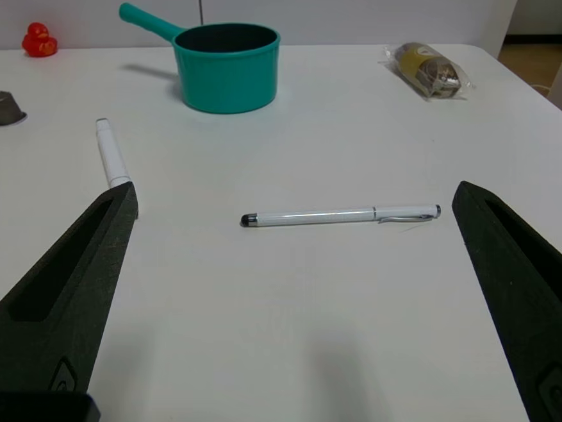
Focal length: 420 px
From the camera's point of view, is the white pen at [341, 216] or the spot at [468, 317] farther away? I'd go with the white pen at [341, 216].
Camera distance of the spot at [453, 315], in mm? That's 244 millimetres.
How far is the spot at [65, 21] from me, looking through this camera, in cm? Roughly 58.8 centimetres.
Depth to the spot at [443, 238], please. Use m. I'd say 0.295 metres.
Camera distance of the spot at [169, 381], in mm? Maybe 209 millimetres.
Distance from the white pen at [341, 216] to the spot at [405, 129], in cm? That's roughly 15.8 centimetres.
